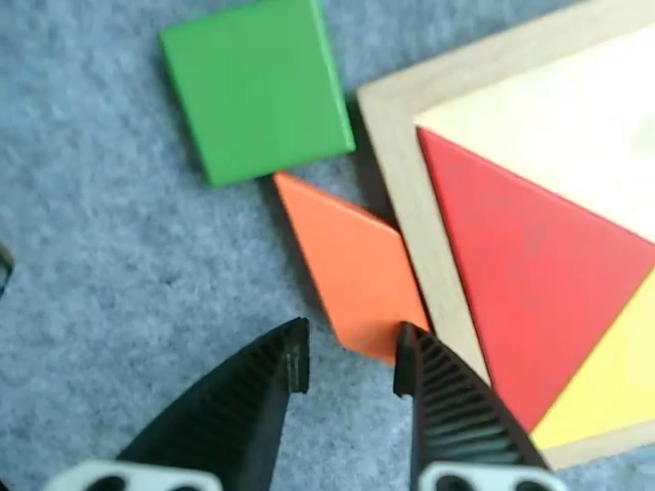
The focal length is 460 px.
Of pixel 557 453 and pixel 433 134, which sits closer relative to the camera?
pixel 433 134

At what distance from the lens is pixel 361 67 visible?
101 millimetres

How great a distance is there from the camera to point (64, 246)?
0.116 meters

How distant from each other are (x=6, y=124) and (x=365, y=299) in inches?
3.67

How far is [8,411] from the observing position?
13.5 centimetres

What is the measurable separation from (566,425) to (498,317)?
40 millimetres

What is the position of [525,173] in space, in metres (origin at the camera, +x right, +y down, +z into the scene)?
(0.042, -0.017, 0.106)

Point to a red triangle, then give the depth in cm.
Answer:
[531, 266], 11.1 cm

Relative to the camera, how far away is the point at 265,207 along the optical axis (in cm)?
11.3

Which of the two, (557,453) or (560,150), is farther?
(557,453)

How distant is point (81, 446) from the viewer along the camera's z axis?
0.461 ft

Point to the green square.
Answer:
(255,88)

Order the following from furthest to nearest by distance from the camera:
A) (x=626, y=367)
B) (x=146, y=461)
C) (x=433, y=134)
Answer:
(x=626, y=367) → (x=433, y=134) → (x=146, y=461)

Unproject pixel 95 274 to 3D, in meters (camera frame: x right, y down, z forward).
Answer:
(-0.063, 0.007, 0.119)

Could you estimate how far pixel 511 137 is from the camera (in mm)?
103

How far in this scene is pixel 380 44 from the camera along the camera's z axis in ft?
0.327

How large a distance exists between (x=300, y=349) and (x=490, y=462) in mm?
50

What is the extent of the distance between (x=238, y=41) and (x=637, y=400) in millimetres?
134

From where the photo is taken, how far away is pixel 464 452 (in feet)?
0.262
